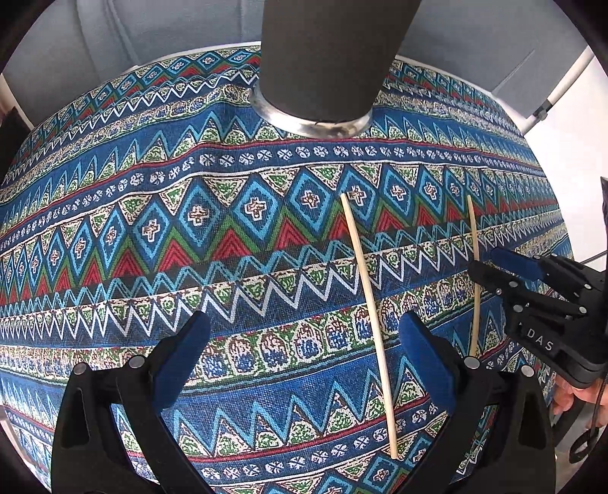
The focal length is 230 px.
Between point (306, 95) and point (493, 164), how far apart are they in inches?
10.50

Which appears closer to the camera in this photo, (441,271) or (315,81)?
(315,81)

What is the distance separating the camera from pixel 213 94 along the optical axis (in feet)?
0.56

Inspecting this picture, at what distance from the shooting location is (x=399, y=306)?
0.14 meters

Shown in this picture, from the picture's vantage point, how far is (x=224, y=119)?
0.537ft

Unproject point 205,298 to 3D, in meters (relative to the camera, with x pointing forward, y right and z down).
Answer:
(0.126, -0.057, 0.029)

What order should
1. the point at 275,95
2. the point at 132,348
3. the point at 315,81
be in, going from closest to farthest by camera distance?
the point at 132,348, the point at 315,81, the point at 275,95

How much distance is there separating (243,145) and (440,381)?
0.19m

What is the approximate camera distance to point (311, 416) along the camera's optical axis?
4.47 inches

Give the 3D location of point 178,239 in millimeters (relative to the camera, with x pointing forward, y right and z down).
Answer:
(132, -77, -5)

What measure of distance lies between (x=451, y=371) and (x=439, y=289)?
0.341 ft

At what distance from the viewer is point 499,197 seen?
0.20 m

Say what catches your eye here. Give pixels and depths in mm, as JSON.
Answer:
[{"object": "patterned cloth", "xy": [213, 266], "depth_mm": 131}, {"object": "dark holder", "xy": [323, 57], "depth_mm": 113}]

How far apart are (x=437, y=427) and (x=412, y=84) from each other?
0.40 meters

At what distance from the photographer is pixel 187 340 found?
0.278 ft

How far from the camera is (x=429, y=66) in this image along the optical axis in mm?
275

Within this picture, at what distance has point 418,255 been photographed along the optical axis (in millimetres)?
157
